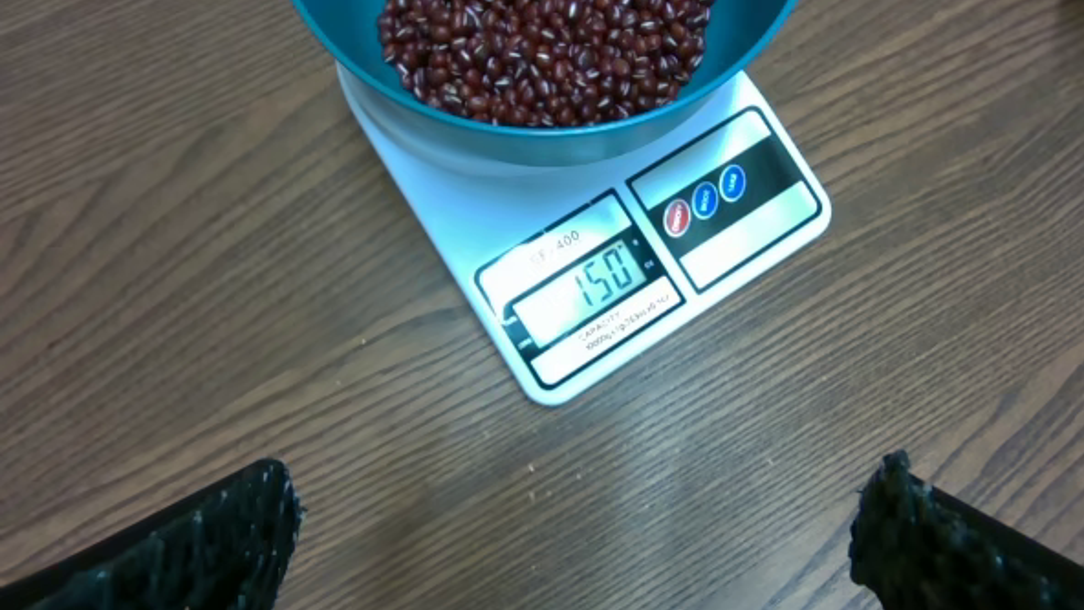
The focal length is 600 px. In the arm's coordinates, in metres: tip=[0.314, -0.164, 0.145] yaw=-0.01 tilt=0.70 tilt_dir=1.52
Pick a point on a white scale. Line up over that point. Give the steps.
White scale: at (596, 250)
Spot straight below the gripper: (574, 458)
Offset right in the picture: about 0.007 m
Offset up in the picture: about 0.082 m
Picture right, in the arm's axes = (cos(yaw), sin(yaw)) = (cos(-0.01), sin(-0.01)) = (1.000, -0.010)
Picture up, in the arm's axes = (-sin(yaw), cos(yaw)) = (0.010, 1.000)
Move = offset right * picture right + offset up * picture up = 0.007 * (1.000, -0.010) + 0.082 * (0.010, 1.000) = (0.008, 0.082) m
New position = tip + move = (0.314, -0.164) + (0.008, 0.082) = (0.322, -0.082) m
Distance to move = sqrt(0.008^2 + 0.082^2) = 0.082 m
Lined up to begin with (within 0.02 m)? 0.082 >= 0.02, so no
